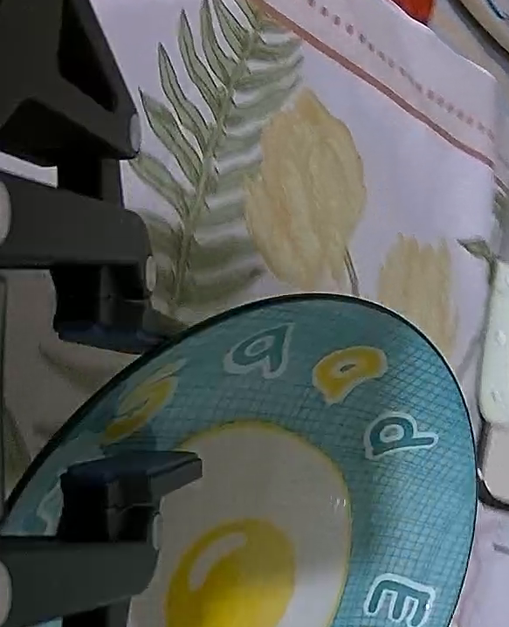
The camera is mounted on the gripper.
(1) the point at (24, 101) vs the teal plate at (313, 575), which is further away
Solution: It's the teal plate at (313, 575).
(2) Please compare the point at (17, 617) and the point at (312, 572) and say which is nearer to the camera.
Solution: The point at (17, 617), by the look of it.
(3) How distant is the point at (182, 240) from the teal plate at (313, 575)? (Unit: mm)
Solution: approx 141 mm
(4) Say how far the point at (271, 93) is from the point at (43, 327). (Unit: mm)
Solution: Straight line: 148 mm.
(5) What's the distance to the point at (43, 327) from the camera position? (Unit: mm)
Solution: Depth: 229 mm.
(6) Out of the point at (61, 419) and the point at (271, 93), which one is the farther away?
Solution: The point at (271, 93) is the more distant one.
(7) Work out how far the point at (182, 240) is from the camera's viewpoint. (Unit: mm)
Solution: I'd estimate 266 mm.
